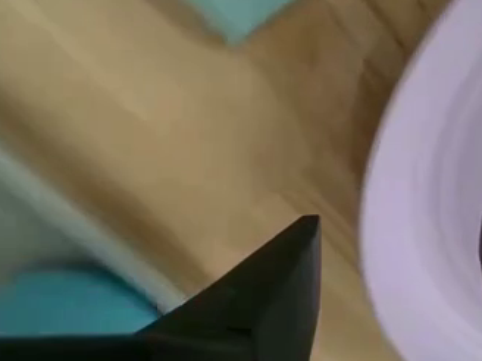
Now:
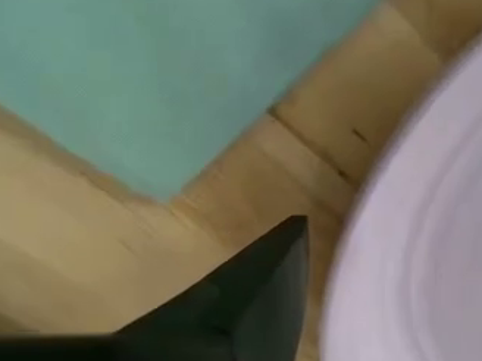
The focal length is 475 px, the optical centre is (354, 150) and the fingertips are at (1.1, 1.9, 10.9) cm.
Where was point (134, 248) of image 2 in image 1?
[202, 90]
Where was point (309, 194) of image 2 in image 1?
[363, 55]
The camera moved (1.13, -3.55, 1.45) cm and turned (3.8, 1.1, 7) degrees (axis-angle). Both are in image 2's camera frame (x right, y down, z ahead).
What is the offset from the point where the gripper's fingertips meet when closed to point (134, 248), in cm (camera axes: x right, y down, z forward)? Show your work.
Match in image 1: (202, 90)
Lens distortion: small
Corrected for the turn = (202, 90) rotated by (-3.8, -1.1, -7) degrees = (188, 141)
Disparity in y = 141 - 248 = -107 px
Pixels from centre = 141 - 150 = -9 px
Depth = (focal length · move down - pixels from centre · move ahead) / disparity = (475 · (-3.55) - (-9) · 1.45) / (-107) = (-1686.25 - (-13.05)) / (-107) = -1673.2 / (-107) = 15.6 cm
Right of the camera = (x - centre x) · depth / focal length = (134 - 354) · 15.6 / 475 = -7.2 cm
Down from the camera = (y - centre y) · depth / focal length = (248 - 150) · 15.6 / 475 = 3.2 cm
From the fingertips = (right, down, depth) - fingertips = (-7.2, 3.2, 15.6) - (1.1, 1.9, 10.9) = (-8.3, 1.3, 4.7) cm
Between the fingers? no
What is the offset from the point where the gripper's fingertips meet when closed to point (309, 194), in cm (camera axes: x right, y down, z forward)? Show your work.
Match in image 1: (363, 55)
Lens distortion: small
Corrected for the turn = (363, 55) rotated by (-3.8, -1.1, -7) degrees = (344, 87)
Disparity in y = 87 - 194 = -107 px
Pixels from centre = 87 - 150 = -63 px
Depth = (focal length · move down - pixels from centre · move ahead) / disparity = (475 · (-3.55) - (-63) · 1.45) / (-107) = (-1686.25 - (-91.35)) / (-107) = -1594.9 / (-107) = 14.9 cm
Right of the camera = (x - centre x) · depth / focal length = (309 - 354) · 14.9 / 475 = -1.4 cm
Down from the camera = (y - centre y) · depth / focal length = (194 - 150) · 14.9 / 475 = 1.4 cm
From the fingertips = (right, down, depth) - fingertips = (-1.4, 1.4, 14.9) - (1.1, 1.9, 10.9) = (-2.5, -0.5, 4.0) cm
Between the fingers? no
